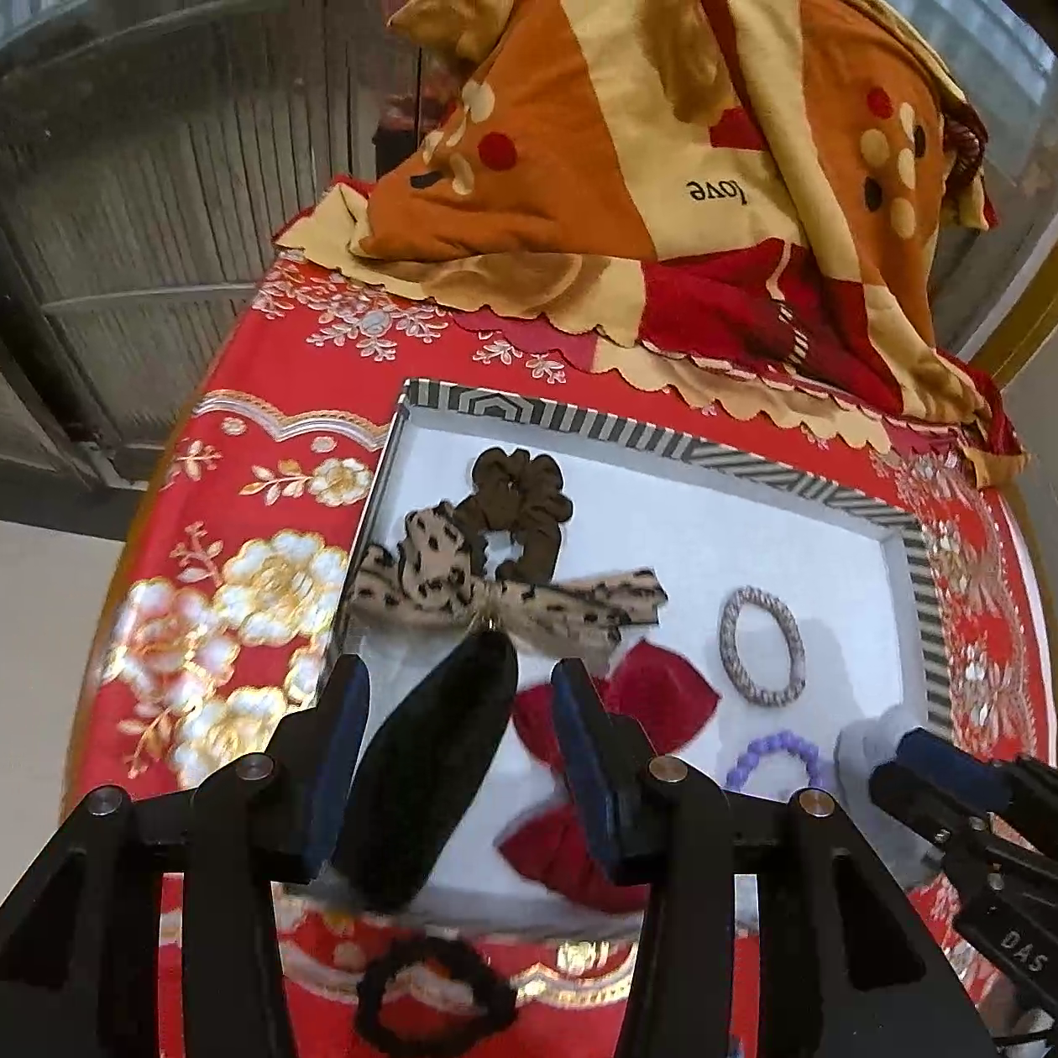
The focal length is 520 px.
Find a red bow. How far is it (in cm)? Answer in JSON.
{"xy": [657, 688], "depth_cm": 18.8}
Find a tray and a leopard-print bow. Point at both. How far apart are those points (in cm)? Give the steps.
Tray: pixel (717, 517), depth: about 25.9 cm
Leopard-print bow: pixel (428, 585), depth: about 19.4 cm
Offset across the image: about 15.7 cm
Depth offset = 25.9 - 19.4 = 6.5 cm
Distance = sqrt(offset across the image^2 + depth offset^2) = sqrt(15.7^2 + 6.5^2) = 17.0 cm
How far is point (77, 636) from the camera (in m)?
0.99
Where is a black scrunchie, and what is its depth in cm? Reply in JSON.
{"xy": [494, 994], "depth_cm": 15.1}
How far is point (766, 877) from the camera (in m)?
0.06
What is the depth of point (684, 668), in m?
0.19
